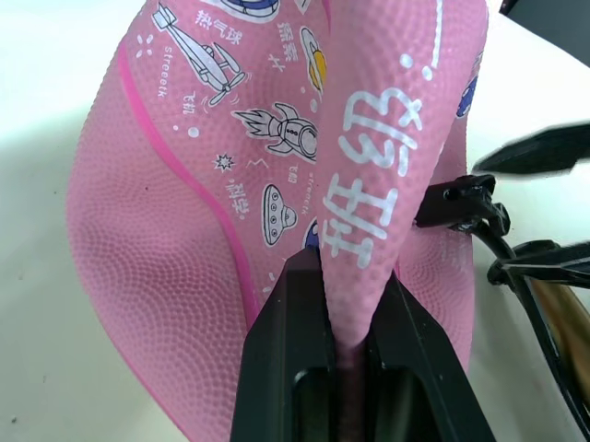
Tell me the distance from the viewpoint to the spot at (104, 170).
Answer:
13.1 centimeters
If I drew a straight line from the spot at (559, 147) to the spot at (192, 332), how long would it be?
Answer:
18.5 centimeters
Can you tell how far the spot at (559, 147) is from the camera?
Answer:
17.3 centimeters
distance the spot at (189, 139) and the spot at (364, 331)
Answer:
9.7 centimeters
what depth is the spot at (189, 139) at
Answer:
12.9 centimeters
